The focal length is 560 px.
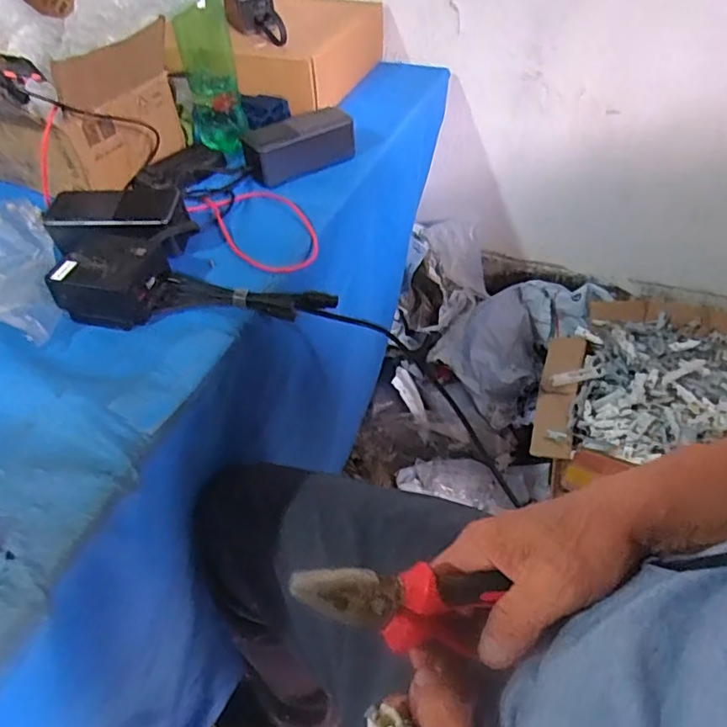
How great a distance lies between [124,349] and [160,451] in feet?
0.338

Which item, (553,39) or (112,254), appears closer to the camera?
(112,254)

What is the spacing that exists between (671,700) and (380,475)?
0.885 m

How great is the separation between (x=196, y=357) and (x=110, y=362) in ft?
0.225

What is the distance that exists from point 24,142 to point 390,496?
54.8cm

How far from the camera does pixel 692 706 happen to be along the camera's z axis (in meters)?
0.226

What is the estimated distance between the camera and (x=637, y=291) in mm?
1034

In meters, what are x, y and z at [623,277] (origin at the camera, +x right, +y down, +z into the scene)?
(0.479, -0.159, 1.034)

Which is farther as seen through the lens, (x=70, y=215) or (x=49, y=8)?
(x=49, y=8)

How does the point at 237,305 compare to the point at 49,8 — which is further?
the point at 49,8

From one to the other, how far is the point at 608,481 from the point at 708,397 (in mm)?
694

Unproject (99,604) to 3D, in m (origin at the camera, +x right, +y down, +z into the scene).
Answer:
(-0.189, 0.173, 0.403)

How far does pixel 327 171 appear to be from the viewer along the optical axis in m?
0.680

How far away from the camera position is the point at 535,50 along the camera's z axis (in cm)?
83.5

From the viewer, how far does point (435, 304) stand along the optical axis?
106.9 centimetres

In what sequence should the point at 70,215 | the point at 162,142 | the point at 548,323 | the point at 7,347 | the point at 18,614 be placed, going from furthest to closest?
the point at 548,323, the point at 162,142, the point at 70,215, the point at 7,347, the point at 18,614

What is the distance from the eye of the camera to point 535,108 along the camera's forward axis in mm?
887

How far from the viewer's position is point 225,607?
57.5 cm

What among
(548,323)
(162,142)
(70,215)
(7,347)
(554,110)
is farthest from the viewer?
(548,323)

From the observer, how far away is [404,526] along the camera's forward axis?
491 millimetres

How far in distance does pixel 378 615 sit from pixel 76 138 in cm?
56.7

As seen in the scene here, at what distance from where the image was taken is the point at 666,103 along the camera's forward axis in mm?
804

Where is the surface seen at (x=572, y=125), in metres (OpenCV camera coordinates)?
(0.329, -0.374, 0.884)
